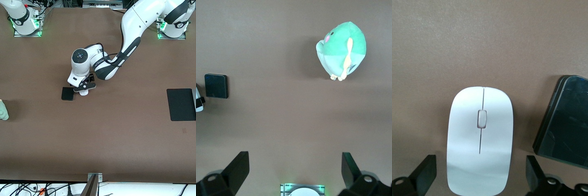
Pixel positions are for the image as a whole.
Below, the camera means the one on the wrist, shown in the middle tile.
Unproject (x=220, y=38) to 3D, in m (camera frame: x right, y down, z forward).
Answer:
(-0.242, -0.198, 0.541)

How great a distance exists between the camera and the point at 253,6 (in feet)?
1.649

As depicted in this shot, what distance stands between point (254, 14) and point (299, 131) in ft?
1.413

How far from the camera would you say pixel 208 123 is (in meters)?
0.637

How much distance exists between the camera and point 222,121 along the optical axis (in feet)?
2.063

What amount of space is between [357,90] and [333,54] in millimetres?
237

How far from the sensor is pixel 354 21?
48.3 cm

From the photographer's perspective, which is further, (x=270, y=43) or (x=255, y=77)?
(x=255, y=77)

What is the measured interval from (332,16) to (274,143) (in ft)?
1.647

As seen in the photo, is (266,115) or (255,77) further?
(266,115)

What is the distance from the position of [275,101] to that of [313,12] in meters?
0.324

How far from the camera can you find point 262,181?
697 millimetres

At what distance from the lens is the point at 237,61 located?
1.828 feet

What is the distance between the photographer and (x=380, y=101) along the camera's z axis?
1.789 feet

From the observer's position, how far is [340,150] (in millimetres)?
616

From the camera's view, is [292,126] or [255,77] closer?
[255,77]

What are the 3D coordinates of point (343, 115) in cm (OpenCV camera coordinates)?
(18.6, 6.5, 57.3)
